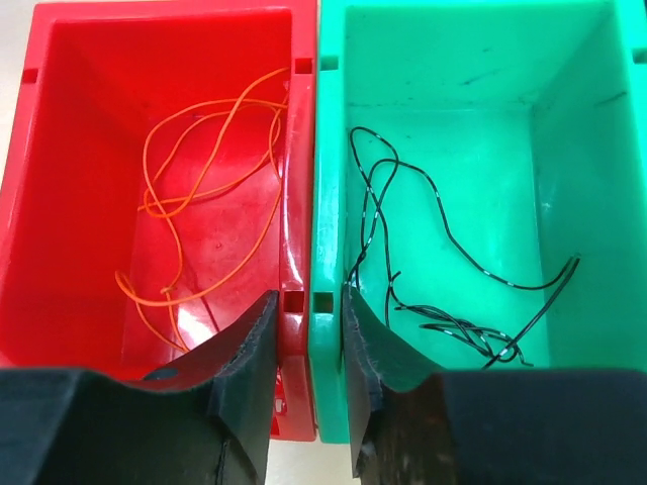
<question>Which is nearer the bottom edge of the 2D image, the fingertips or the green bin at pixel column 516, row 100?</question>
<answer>The fingertips</answer>
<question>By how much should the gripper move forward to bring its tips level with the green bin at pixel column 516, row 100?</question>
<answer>11 cm</answer>
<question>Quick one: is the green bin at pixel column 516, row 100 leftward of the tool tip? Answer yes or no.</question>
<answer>No</answer>
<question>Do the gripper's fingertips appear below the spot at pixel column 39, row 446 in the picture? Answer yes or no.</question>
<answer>No</answer>
